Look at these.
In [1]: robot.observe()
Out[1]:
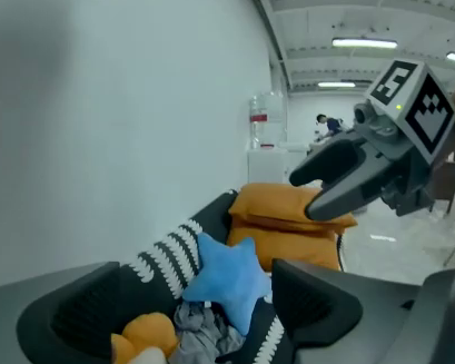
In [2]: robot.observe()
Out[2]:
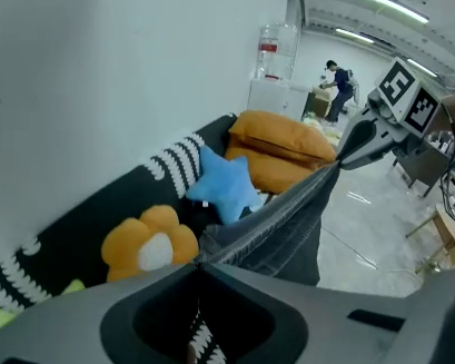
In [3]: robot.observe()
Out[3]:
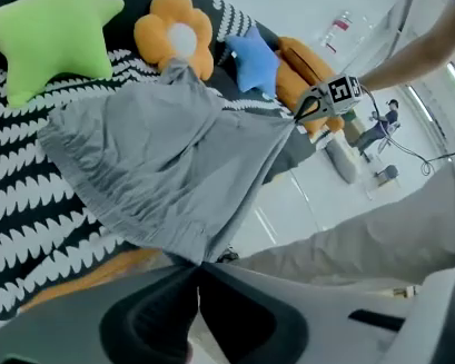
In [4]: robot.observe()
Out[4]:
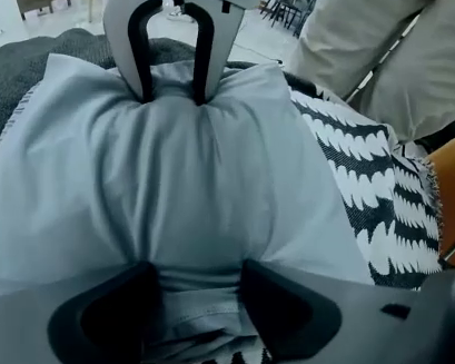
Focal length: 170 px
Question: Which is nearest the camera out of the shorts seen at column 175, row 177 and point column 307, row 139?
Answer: shorts seen at column 175, row 177

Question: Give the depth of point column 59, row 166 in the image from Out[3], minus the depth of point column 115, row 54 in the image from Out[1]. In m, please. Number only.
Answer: -0.149

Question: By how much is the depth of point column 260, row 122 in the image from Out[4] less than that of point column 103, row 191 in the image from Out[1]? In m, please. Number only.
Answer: 0.203

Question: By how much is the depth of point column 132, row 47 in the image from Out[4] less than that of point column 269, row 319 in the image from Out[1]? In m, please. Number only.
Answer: 0.413

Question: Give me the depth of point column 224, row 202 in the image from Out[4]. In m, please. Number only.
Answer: 0.117

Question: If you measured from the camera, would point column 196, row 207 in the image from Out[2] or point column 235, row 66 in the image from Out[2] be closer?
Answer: point column 196, row 207 in the image from Out[2]

